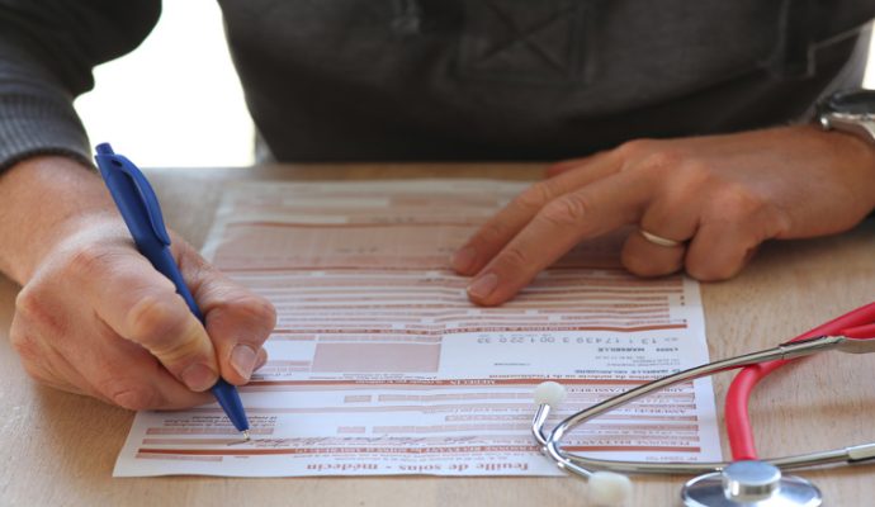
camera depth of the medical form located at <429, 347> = 68.3 cm.
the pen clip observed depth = 62.7 cm.
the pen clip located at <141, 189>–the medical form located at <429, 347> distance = 13.0 cm.
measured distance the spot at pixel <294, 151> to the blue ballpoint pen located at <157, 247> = 28.7 cm.
